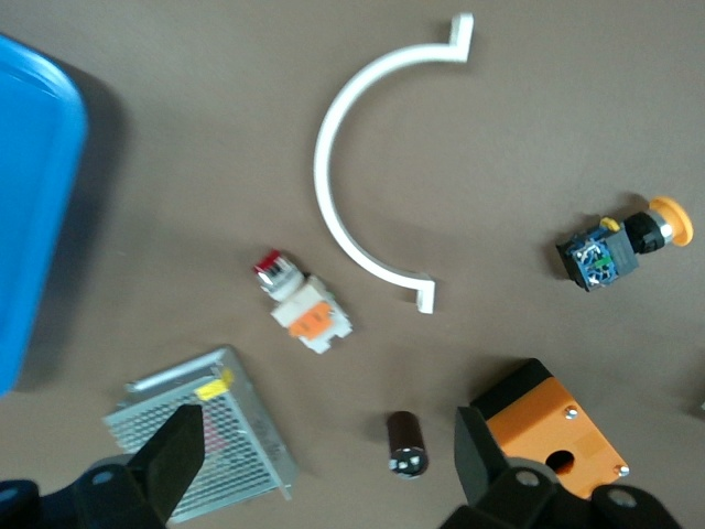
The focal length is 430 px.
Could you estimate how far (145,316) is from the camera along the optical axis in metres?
0.337

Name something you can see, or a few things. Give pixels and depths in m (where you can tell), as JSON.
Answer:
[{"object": "metal mesh box", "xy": [234, 450]}, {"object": "capacitor", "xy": [407, 444], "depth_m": 0.322}]

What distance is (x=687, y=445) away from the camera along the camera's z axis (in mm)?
372

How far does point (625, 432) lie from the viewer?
0.368m

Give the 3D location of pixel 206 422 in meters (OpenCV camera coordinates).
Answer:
(-0.113, 0.116, 0.321)

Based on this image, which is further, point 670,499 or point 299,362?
point 670,499

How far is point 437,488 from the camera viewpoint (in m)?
0.383

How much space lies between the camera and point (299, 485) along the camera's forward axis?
0.380 metres

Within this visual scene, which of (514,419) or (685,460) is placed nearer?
(514,419)

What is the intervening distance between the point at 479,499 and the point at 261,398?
289 mm

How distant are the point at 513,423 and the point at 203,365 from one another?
0.781ft

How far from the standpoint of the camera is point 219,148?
304mm

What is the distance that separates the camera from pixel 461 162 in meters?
0.307

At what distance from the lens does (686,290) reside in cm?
33.4

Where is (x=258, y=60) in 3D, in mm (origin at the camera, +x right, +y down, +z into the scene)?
(-66, -142, 289)

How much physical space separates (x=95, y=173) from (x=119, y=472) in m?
0.267

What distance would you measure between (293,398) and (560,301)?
9.05 inches

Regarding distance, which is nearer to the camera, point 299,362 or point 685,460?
point 299,362
